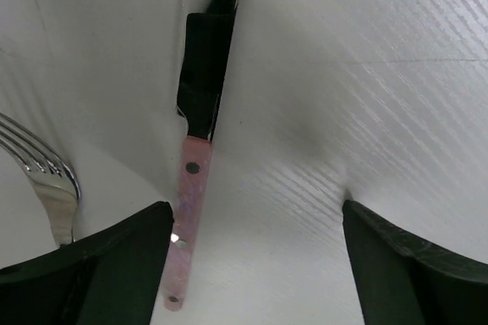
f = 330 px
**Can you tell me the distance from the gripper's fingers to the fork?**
9.7 centimeters

